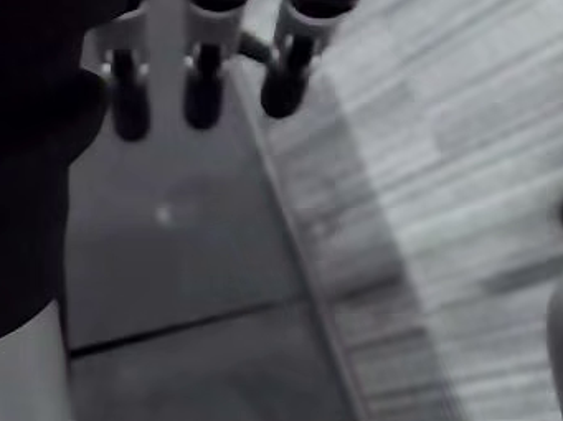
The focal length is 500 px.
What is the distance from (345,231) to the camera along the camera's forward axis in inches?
28.37

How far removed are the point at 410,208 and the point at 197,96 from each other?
556 millimetres

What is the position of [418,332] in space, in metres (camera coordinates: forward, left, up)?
(0.668, -0.172, -0.154)

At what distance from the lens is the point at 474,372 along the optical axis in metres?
0.632

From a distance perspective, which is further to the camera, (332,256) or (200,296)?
(332,256)

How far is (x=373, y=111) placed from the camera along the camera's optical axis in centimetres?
68.9

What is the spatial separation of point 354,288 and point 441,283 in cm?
11.8

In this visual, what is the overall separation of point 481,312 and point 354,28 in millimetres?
401

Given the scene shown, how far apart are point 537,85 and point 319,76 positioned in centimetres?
27.5

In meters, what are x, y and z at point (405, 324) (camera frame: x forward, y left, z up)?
(0.676, -0.158, -0.146)

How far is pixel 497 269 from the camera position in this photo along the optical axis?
61.3 cm

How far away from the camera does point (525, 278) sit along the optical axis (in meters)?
0.597

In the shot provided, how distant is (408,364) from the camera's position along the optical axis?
67.7 cm

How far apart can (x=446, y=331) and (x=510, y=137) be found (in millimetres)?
242

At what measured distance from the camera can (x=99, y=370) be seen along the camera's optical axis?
27.7cm

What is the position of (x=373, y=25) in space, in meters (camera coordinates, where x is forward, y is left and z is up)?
(0.683, -0.122, 0.250)

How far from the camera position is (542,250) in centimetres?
58.6

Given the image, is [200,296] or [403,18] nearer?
[200,296]

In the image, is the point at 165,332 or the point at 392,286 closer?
the point at 165,332

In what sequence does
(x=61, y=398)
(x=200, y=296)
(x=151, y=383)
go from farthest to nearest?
(x=200, y=296) → (x=151, y=383) → (x=61, y=398)

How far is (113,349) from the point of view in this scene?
0.950ft

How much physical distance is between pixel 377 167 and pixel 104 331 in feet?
1.578

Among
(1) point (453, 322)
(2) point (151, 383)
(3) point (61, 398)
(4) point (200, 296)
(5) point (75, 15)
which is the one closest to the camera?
(5) point (75, 15)
